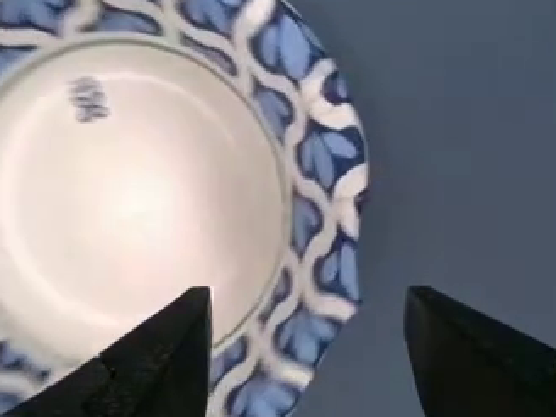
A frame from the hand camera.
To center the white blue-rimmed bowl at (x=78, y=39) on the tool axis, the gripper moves 7.2 centimetres to the left and 4.9 centimetres up.
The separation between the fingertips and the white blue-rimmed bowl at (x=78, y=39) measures 13.2 centimetres.
